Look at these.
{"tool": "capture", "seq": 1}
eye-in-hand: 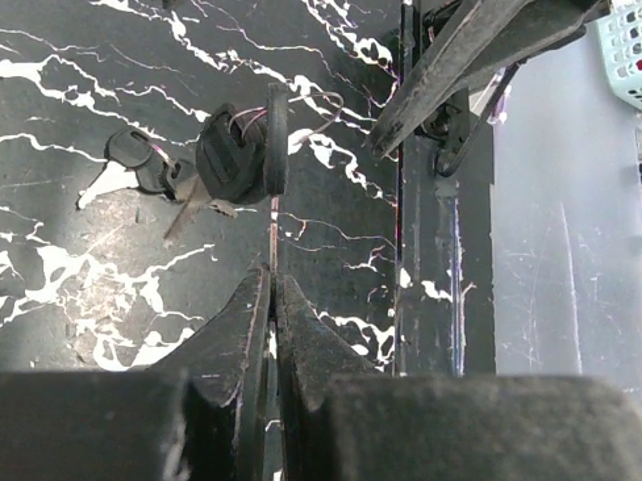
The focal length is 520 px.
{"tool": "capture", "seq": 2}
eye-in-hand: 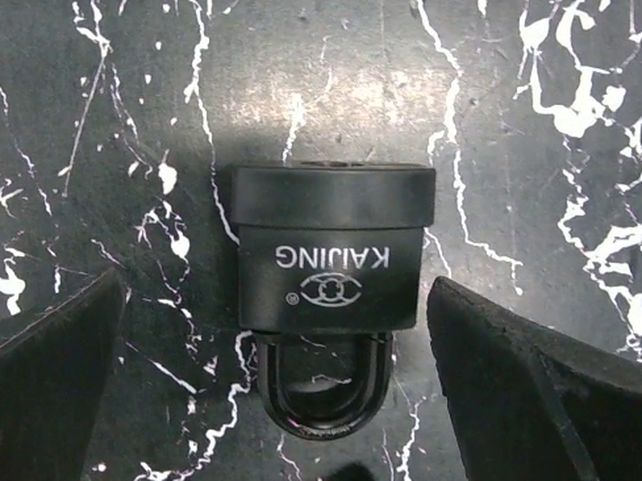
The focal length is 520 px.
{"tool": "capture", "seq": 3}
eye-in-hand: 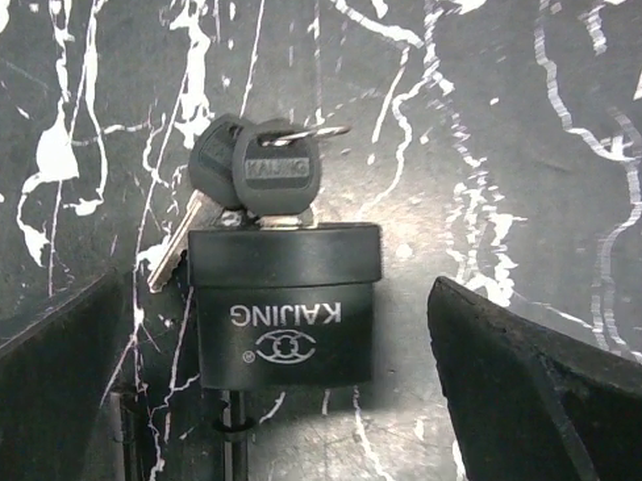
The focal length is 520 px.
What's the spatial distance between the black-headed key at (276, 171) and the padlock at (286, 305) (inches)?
1.5 inches
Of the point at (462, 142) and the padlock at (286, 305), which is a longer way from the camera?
the point at (462, 142)
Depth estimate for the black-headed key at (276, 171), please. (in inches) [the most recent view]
5.9 inches
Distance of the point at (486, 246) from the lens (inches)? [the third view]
7.3 inches
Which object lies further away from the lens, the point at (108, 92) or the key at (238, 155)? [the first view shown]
the point at (108, 92)
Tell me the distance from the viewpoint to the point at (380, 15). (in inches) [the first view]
17.3 inches
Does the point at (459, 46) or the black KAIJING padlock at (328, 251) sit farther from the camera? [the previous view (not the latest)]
the point at (459, 46)
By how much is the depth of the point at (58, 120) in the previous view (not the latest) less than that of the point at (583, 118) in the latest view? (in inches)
1.6 inches
